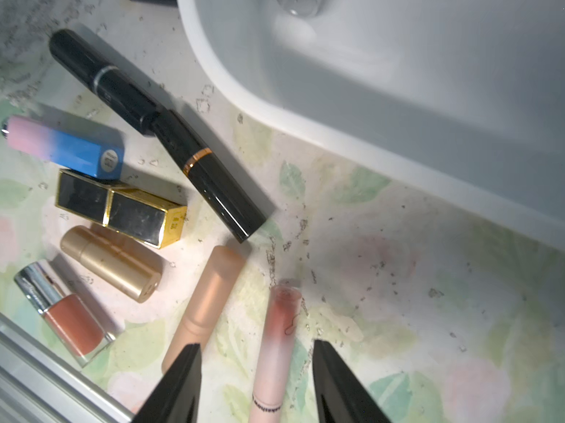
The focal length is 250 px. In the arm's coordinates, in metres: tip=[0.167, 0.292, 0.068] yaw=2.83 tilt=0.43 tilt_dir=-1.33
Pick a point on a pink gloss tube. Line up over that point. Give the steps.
Pink gloss tube: at (275, 338)
Spot straight below the gripper: (270, 301)
Error right in the picture ≈ 0.004 m
Error up in the picture ≈ -0.019 m
Picture right, in the arm's axes = (cos(yaw), sin(yaw)) = (cos(2.83), sin(2.83)) = (-0.952, 0.307)
Picture up, in the arm's axes = (-sin(yaw), cos(yaw)) = (-0.307, -0.952)
Move = error right × picture right + error up × picture up = 0.004 × (-0.952, 0.307) + (-0.019) × (-0.307, -0.952) = (0.002, 0.019) m
New position = tip + move = (0.167, 0.292) + (0.002, 0.019) = (0.169, 0.311) m
Length of the move = √(0.002² + 0.019²) = 0.019 m
Lined up already (within 0.02 m)? 0.019 < 0.02, so yes
